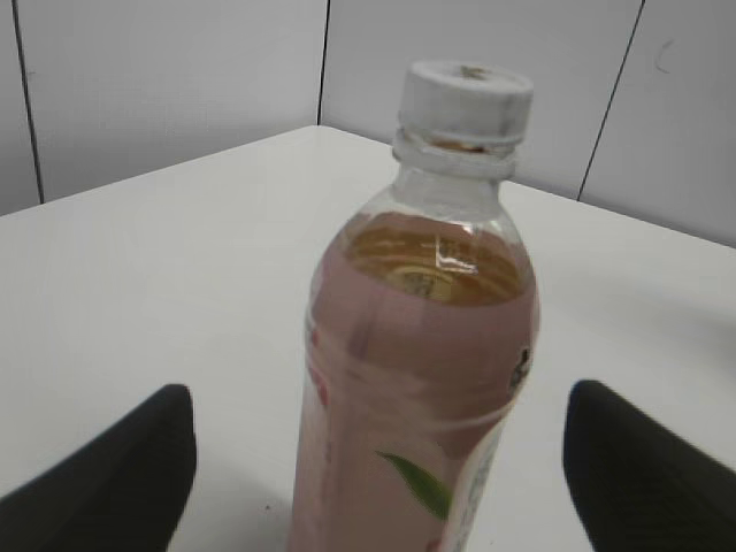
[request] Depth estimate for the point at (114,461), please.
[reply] 8.7 centimetres
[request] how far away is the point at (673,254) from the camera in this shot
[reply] 57.0 centimetres
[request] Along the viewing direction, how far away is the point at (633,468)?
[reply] 9.3 centimetres
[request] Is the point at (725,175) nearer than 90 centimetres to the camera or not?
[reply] yep
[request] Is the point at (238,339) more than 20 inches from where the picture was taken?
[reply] nope
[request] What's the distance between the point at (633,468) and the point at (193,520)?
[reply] 20.6 centimetres
